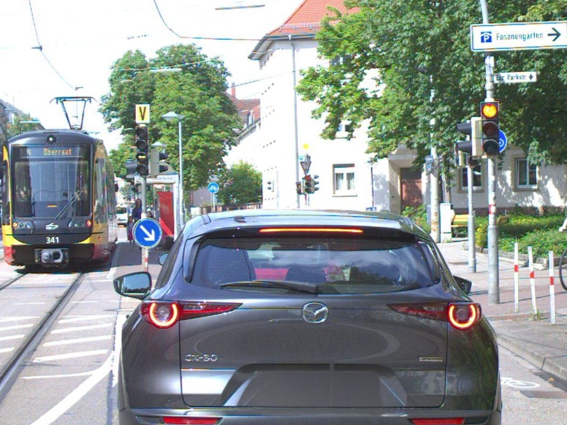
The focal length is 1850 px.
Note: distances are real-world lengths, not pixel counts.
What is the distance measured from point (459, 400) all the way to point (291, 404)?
0.74 m

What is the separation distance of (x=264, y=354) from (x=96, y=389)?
7696mm

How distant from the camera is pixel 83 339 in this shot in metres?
21.6

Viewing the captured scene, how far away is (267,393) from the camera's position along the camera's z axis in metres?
7.88

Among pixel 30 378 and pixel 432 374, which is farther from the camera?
pixel 30 378

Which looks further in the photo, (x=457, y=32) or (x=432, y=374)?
(x=457, y=32)

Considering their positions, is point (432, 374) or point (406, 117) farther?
point (406, 117)

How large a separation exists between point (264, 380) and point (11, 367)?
9.97m

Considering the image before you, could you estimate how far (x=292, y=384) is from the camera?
8190 millimetres

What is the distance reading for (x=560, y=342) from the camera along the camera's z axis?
2002 centimetres

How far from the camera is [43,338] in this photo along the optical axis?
21.6 meters

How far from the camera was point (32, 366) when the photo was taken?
57.8ft

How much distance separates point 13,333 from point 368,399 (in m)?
15.1

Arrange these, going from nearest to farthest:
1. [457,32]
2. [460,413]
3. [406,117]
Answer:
[460,413], [457,32], [406,117]

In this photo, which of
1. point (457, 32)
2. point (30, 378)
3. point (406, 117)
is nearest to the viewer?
point (30, 378)

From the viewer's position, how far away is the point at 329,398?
325 inches

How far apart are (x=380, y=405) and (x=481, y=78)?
3941 cm

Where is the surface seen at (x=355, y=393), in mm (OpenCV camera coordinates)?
(317, 796, 8186)

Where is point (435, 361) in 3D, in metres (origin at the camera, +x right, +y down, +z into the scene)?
(0.68, 0.66, 8.24)

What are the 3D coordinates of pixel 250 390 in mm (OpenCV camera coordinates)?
(-146, 784, 8189)

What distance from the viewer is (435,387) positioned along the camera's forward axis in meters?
8.22

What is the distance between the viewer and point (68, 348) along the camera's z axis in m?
19.8

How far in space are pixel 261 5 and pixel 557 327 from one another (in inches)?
1631
